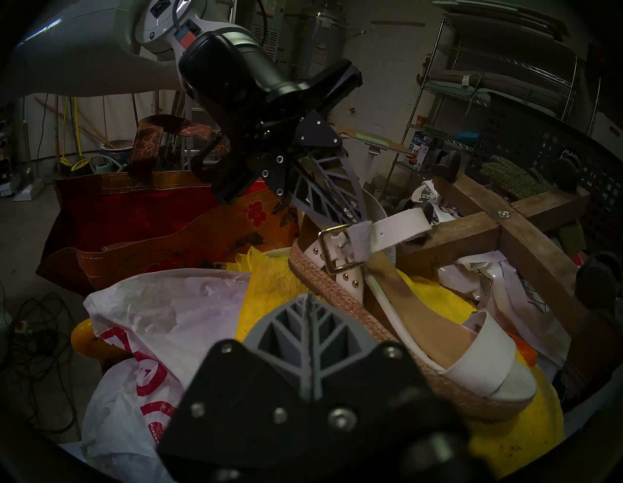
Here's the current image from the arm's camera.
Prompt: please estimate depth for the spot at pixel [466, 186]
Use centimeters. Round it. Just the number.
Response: 35

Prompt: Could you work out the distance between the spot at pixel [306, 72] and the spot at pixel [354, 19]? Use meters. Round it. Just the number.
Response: 1.01

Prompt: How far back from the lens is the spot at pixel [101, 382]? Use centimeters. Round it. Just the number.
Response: 15

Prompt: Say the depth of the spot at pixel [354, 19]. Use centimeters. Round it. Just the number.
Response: 273

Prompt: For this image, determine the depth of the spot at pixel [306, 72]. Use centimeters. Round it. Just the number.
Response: 288

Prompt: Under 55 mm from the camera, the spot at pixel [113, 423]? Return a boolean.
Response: false

